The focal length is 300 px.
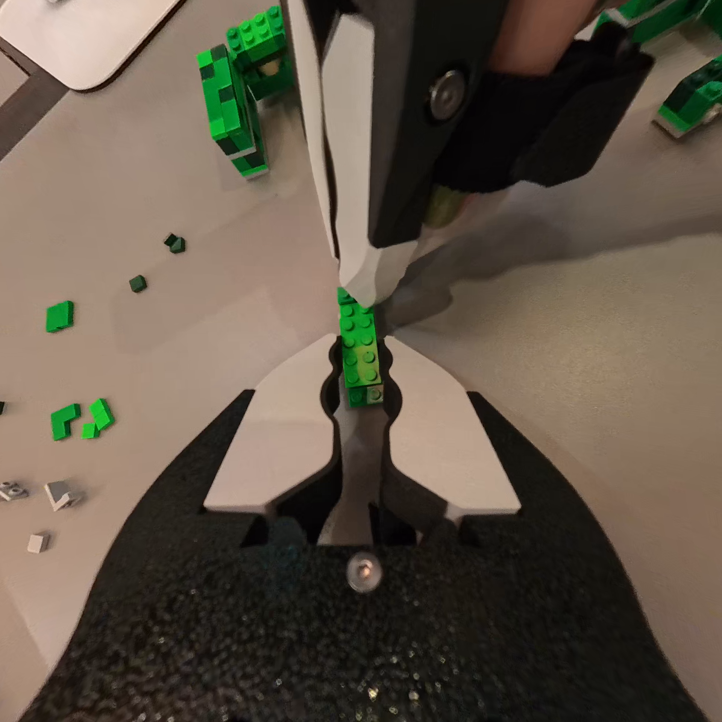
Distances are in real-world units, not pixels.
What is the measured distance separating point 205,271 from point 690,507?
247 millimetres

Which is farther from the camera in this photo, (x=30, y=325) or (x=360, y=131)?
(x=30, y=325)

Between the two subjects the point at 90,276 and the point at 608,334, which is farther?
the point at 90,276

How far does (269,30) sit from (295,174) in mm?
67

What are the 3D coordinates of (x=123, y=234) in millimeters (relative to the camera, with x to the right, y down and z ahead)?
(-151, -80, 192)

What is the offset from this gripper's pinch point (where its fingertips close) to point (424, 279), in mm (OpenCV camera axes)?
(31, -32, 7)

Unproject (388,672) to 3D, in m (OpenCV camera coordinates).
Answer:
(0.004, 0.041, 0.040)

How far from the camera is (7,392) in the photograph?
184mm

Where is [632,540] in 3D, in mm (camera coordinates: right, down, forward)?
(104, 68, 116)

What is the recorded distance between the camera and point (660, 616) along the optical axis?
11.0cm

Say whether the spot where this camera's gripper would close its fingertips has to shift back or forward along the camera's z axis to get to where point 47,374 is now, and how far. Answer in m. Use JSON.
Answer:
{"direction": "forward", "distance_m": 0.037}

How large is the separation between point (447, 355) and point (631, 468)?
8.4 centimetres

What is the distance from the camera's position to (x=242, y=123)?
152mm

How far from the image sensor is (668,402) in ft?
0.401

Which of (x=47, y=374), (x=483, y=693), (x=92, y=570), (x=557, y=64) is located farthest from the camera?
(x=47, y=374)

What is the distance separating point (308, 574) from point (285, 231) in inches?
6.54

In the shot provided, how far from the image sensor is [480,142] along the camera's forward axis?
0.220 feet

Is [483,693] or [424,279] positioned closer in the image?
[483,693]

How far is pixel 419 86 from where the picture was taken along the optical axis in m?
0.046

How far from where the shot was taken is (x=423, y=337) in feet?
0.477

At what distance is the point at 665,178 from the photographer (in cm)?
13.9

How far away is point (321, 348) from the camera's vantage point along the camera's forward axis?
0.116 m

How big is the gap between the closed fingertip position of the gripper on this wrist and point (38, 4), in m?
0.405

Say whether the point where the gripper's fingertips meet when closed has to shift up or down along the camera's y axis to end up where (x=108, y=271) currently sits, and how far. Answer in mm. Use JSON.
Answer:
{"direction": "up", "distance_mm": 47}

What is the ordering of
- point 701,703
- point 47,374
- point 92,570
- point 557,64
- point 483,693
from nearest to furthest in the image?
point 483,693 < point 557,64 < point 701,703 < point 92,570 < point 47,374

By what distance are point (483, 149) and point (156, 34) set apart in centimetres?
30.5

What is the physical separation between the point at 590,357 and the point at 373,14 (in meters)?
0.138
